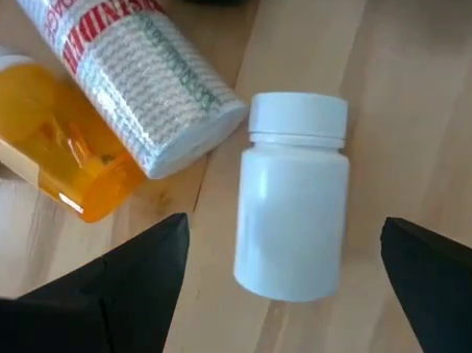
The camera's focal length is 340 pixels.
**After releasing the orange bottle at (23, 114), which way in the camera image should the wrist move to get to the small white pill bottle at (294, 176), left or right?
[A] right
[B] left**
A

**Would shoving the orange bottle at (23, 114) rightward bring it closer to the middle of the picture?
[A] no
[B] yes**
B

